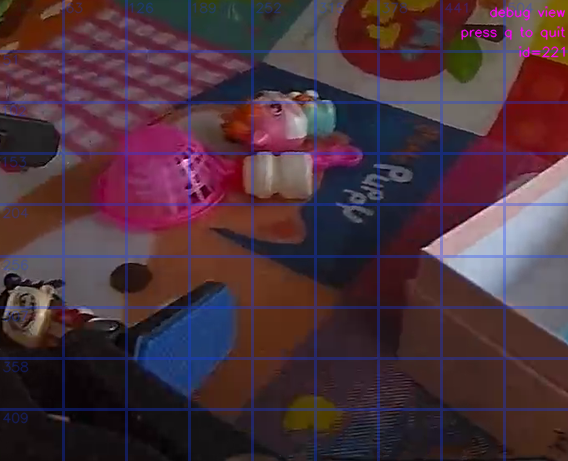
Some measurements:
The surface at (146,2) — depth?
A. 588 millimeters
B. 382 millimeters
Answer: A.
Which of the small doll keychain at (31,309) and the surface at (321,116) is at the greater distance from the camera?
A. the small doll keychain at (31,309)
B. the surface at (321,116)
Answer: B.
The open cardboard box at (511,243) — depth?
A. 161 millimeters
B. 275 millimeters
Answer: B.
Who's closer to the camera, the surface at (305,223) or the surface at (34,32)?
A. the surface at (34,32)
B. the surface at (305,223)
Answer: B.
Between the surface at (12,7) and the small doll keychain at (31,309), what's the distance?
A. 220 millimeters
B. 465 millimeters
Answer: B.
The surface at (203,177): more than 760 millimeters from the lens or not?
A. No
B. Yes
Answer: A.
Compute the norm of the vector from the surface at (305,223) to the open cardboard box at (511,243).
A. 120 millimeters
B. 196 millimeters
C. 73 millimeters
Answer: A.
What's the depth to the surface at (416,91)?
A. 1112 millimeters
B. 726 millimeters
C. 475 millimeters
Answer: C.
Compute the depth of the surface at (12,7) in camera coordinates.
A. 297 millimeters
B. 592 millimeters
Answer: B.
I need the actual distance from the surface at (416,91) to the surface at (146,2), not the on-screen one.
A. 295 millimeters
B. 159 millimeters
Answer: A.
